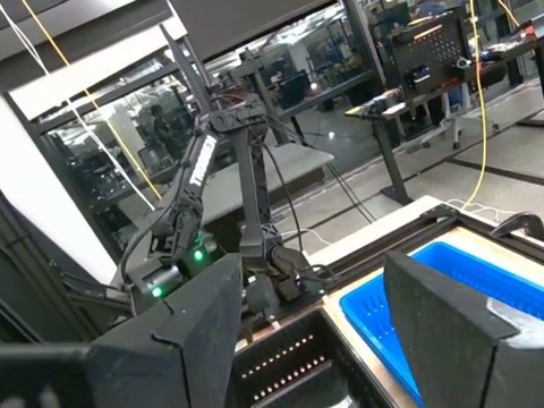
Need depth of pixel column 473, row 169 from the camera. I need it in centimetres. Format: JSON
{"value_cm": 305.5}
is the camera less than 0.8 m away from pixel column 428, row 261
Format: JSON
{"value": true}
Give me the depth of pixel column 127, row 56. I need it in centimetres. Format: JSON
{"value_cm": 375.4}
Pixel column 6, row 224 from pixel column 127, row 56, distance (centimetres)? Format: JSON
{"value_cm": 365.5}
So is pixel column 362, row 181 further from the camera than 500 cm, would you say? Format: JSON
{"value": false}
